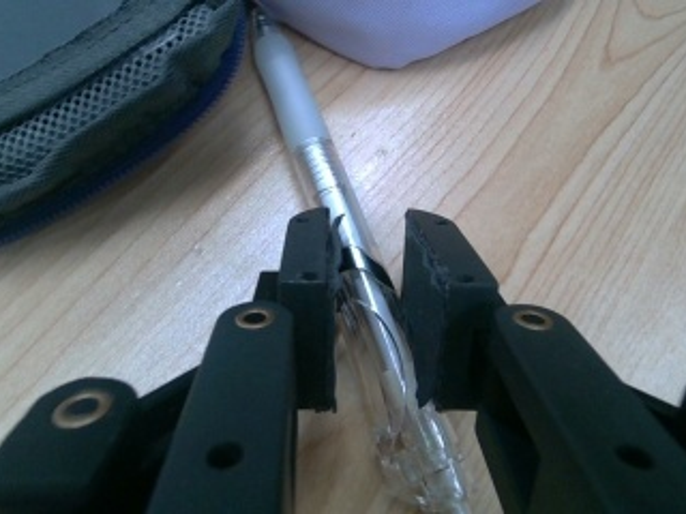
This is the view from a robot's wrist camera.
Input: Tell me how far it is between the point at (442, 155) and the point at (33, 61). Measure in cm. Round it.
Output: 10 centimetres
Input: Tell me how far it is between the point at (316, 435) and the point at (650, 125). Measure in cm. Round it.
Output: 13 centimetres
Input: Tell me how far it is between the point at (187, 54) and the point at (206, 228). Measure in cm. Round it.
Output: 4 centimetres
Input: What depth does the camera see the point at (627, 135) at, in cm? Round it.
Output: 14 centimetres
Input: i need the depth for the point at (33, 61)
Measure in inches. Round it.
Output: 4 inches
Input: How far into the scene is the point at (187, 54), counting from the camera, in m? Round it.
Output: 0.10 metres
